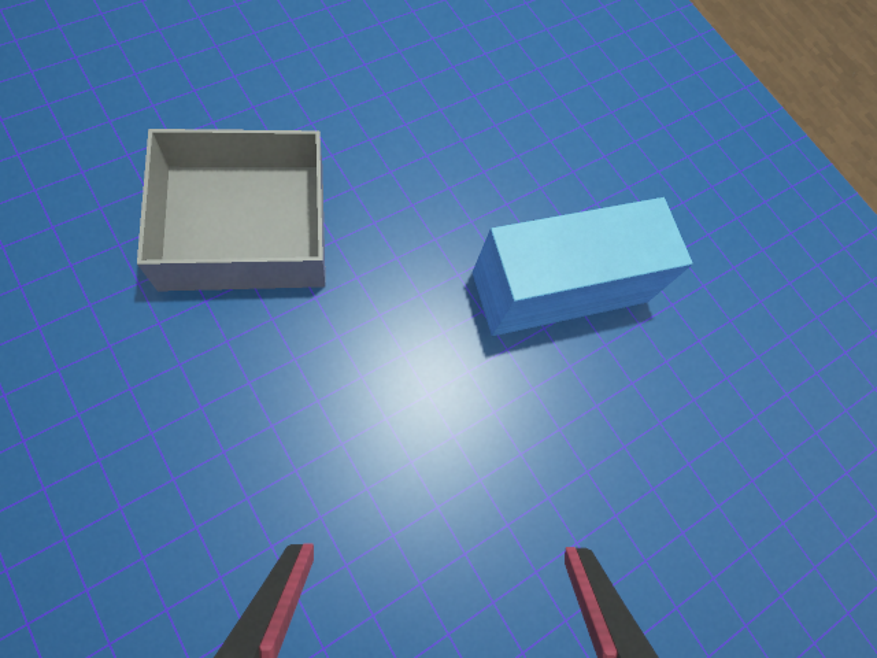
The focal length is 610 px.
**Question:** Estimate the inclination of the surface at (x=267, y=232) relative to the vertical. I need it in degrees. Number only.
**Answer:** 90

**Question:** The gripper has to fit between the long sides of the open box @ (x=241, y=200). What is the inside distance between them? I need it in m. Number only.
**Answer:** 0.066

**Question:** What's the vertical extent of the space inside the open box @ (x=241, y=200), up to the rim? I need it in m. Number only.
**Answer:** 0.028

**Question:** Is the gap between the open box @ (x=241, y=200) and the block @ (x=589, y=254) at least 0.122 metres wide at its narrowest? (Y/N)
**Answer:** N.

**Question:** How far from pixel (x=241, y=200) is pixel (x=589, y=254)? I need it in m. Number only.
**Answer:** 0.174

